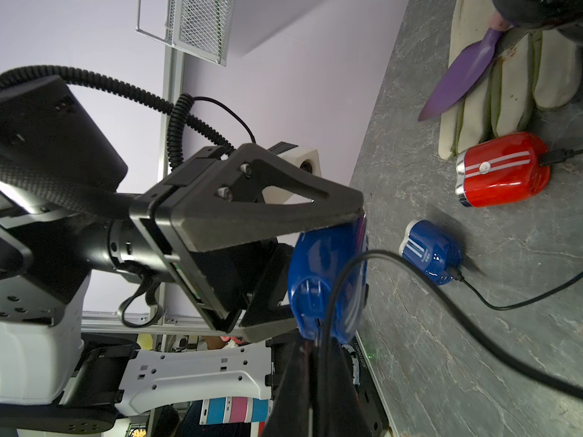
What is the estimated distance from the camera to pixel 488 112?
0.236 metres

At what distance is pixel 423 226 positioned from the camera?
28.0cm

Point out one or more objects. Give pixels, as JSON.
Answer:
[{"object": "black charging cable", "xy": [380, 256]}]

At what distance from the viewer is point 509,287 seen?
205 millimetres

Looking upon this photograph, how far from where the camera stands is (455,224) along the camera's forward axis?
10.54 inches

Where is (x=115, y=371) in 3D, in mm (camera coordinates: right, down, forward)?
(-234, 191, 368)

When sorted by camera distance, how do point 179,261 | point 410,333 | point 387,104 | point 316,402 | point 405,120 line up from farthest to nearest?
1. point 387,104
2. point 405,120
3. point 410,333
4. point 179,261
5. point 316,402

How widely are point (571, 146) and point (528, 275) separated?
0.098 m

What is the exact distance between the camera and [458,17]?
294 millimetres

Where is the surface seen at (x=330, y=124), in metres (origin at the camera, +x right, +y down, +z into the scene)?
(0.088, -0.192, 0.543)

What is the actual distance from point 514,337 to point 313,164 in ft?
0.692

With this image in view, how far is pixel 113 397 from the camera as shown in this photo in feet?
1.137

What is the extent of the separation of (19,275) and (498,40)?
0.423 metres

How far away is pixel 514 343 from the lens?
19.6 centimetres

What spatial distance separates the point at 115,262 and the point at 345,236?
147 mm

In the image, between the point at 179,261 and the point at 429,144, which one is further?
the point at 429,144

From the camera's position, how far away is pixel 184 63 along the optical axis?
47.8 cm

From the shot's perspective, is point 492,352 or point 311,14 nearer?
point 492,352
